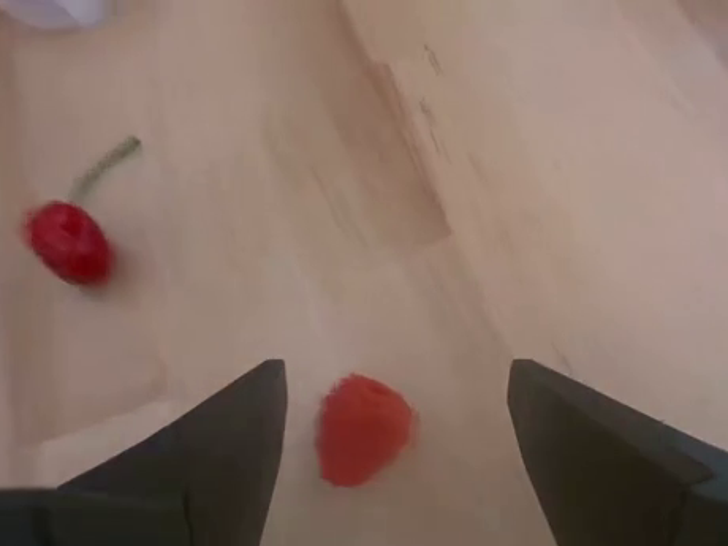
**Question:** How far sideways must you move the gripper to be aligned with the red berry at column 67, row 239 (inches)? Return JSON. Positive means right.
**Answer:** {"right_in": -3.6}

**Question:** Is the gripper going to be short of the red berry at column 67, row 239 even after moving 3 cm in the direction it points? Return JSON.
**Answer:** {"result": true}

